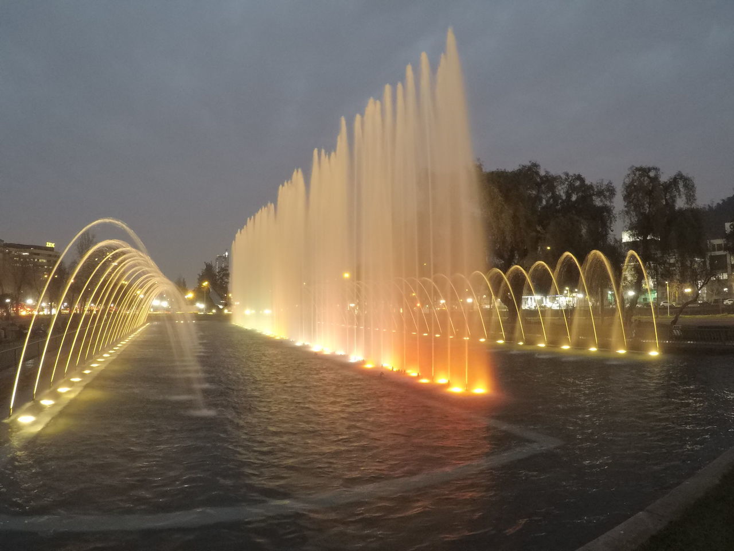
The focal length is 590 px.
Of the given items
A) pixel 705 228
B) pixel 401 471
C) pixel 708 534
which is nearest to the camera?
pixel 708 534

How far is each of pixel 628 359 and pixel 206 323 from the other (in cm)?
5528

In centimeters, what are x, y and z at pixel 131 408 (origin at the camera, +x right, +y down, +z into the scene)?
(-499, 281, 1248)

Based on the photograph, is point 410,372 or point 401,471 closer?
point 401,471

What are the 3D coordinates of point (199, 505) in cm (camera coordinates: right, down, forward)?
(-182, 251, 644)

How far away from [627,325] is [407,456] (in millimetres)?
28308

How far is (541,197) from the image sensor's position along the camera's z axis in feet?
135

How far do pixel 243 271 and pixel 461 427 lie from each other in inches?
2218

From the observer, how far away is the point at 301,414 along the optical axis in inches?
464

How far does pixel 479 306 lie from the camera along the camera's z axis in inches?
1457

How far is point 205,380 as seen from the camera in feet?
56.3

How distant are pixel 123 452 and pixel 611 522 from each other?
6.70 metres

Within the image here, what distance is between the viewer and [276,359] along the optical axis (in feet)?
78.2

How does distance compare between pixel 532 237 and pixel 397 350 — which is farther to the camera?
pixel 532 237

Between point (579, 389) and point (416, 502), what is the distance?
30.6 ft

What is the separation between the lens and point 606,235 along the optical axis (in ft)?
129

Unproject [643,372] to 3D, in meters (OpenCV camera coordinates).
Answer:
(8.19, 2.88, 17.50)

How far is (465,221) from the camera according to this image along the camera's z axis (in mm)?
29094

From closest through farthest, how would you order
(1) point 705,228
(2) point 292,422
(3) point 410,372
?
(2) point 292,422 < (3) point 410,372 < (1) point 705,228

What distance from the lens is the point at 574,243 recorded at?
37906mm

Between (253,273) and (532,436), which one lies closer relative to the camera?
(532,436)

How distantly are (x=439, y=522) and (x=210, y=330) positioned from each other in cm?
4722

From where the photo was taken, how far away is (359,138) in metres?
27.2
